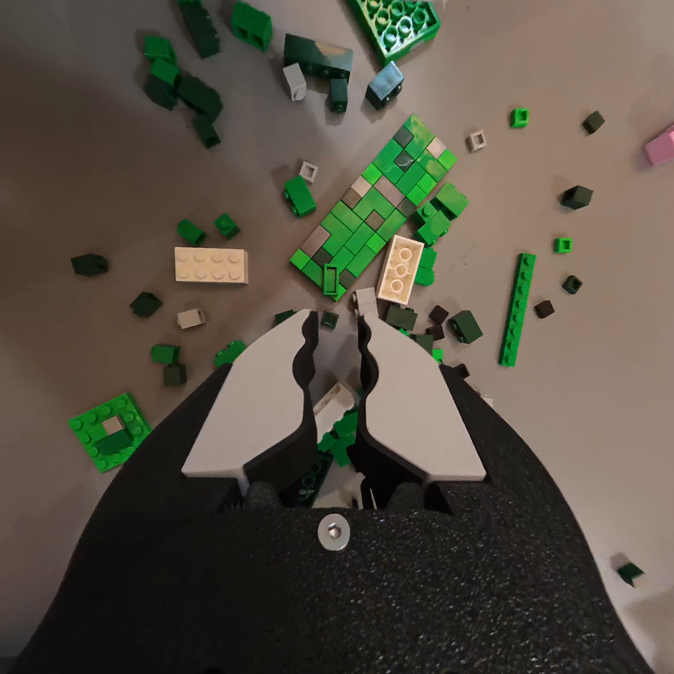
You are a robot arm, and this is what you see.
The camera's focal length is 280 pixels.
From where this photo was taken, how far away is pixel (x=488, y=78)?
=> 14.9 cm
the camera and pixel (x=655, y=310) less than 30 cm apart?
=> yes
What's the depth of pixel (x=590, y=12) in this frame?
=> 14.9 cm
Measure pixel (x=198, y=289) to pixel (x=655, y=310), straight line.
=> 26.6 cm
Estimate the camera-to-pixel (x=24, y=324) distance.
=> 14.1 cm
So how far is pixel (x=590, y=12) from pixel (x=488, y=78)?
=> 6.5 cm
